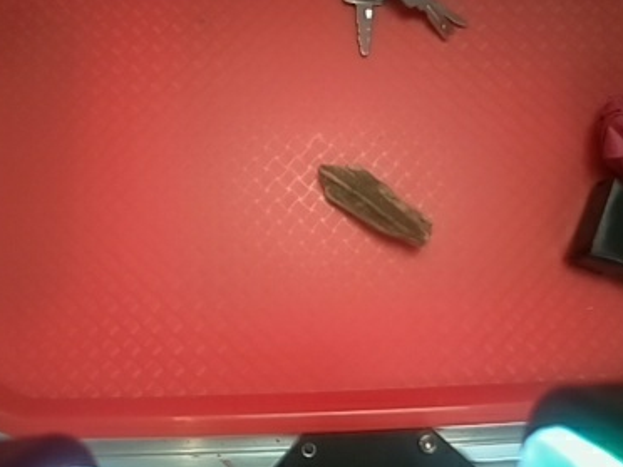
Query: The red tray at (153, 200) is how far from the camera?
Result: Approximately 302 millimeters.
